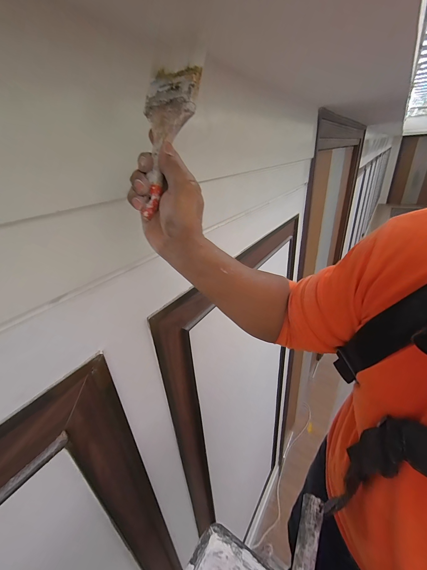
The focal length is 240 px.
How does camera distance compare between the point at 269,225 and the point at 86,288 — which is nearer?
the point at 86,288

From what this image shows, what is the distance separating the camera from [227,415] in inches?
48.45

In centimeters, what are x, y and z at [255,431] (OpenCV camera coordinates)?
(21.8, 75.2, 126.2)

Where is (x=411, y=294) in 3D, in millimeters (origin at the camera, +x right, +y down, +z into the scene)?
(171, 8, 212)

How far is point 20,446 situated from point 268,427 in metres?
1.232

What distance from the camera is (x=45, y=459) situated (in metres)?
0.341

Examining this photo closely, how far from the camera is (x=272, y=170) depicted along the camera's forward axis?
0.874m

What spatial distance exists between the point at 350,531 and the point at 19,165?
77.5cm

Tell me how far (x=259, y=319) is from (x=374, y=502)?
25.0 cm

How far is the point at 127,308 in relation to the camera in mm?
439

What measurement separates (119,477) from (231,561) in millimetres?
286

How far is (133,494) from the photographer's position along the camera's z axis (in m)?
0.536

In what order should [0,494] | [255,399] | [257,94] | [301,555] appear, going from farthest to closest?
[255,399] → [257,94] → [0,494] → [301,555]

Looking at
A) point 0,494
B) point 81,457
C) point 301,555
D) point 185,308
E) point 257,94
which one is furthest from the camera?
point 257,94

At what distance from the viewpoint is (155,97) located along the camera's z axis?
294mm

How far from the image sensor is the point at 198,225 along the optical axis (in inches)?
11.61

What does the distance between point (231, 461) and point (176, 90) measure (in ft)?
4.482

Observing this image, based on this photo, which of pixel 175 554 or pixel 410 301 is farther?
pixel 175 554

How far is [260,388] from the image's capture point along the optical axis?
1.335 metres

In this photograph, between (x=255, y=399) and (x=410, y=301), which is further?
(x=255, y=399)

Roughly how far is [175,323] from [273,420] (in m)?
1.100

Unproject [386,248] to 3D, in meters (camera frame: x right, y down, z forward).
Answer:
(0.164, -0.035, 0.232)

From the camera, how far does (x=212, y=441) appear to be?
3.755 feet
